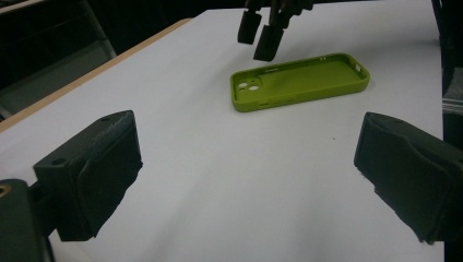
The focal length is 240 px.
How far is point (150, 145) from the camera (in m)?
0.256
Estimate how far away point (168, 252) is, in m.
0.164
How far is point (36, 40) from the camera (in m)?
1.491
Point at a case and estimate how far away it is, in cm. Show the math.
Pixel: (329, 75)
Edges: (232, 94), (365, 69)
Span in the image = sqrt((365 - 232)^2 + (94 - 69)^2) = 135 px
True span ≈ 15.5 cm
Depth = focal length * true span / span in the image = 240 * 15.5 / 135 = 27.6 cm
